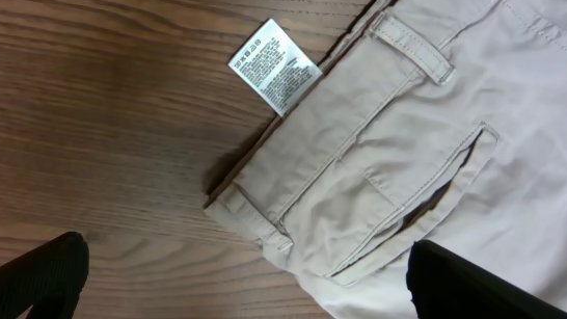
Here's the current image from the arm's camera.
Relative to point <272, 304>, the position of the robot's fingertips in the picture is higher.
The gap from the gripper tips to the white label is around 5 in.
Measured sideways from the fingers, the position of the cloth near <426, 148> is 5 in right.
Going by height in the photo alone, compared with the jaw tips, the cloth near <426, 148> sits higher.
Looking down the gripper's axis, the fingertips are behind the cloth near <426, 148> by 5 in.
